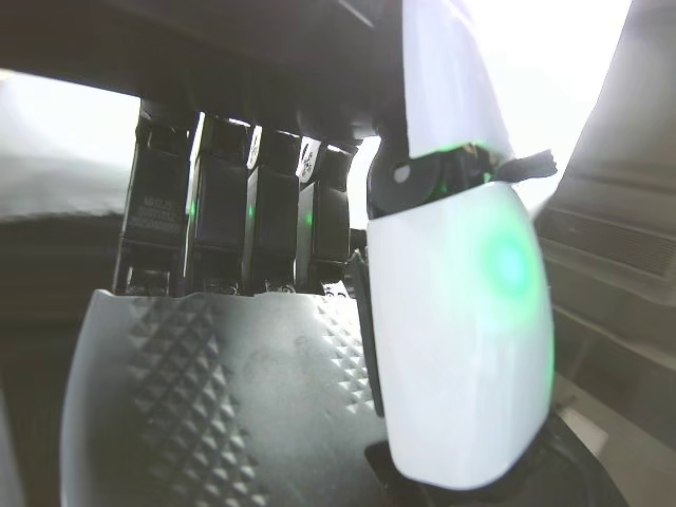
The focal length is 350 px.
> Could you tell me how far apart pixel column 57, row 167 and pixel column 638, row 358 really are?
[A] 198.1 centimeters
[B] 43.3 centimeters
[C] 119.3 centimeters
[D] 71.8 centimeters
A
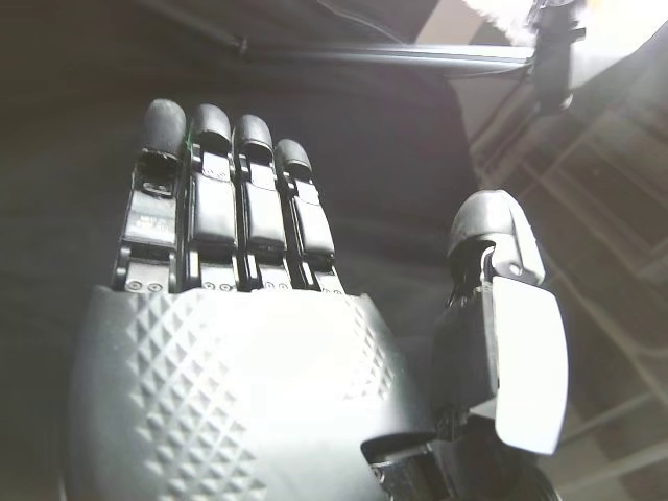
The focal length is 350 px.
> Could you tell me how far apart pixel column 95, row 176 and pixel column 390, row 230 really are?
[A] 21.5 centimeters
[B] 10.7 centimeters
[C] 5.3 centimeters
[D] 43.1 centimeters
D
